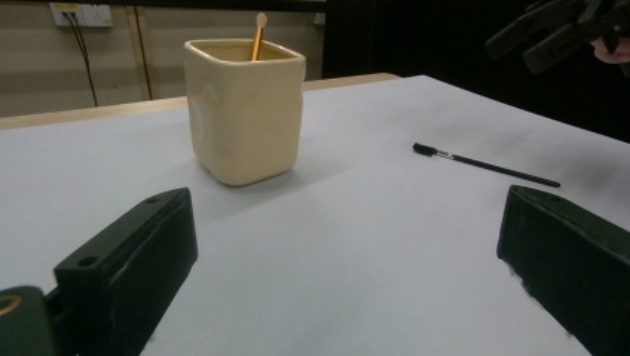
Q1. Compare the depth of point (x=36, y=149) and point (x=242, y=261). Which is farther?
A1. Point (x=36, y=149).

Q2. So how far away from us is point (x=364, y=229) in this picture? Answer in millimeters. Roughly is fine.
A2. About 261 mm.

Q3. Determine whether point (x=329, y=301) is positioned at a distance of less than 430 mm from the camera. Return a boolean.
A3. True

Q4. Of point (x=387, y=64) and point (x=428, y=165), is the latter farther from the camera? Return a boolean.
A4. False

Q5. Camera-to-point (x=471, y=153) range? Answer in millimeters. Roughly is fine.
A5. About 403 mm.

